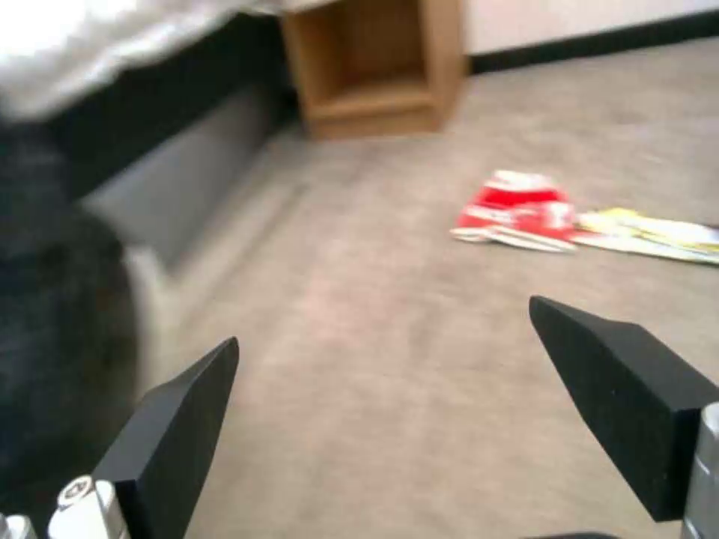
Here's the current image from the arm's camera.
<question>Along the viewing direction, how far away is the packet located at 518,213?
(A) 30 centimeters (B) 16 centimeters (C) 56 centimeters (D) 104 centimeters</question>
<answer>C</answer>
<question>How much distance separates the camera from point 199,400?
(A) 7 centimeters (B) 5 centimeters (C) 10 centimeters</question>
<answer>C</answer>
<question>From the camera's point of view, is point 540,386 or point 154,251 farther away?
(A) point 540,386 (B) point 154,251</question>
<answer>B</answer>
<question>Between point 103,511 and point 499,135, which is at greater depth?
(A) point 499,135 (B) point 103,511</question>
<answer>A</answer>
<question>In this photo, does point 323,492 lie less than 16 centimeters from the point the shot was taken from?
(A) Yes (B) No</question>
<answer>B</answer>
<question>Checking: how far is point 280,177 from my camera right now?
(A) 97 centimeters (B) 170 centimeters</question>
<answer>A</answer>
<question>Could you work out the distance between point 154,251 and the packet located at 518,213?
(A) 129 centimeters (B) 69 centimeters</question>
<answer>B</answer>
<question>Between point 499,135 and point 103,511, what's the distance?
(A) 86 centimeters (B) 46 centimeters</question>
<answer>A</answer>
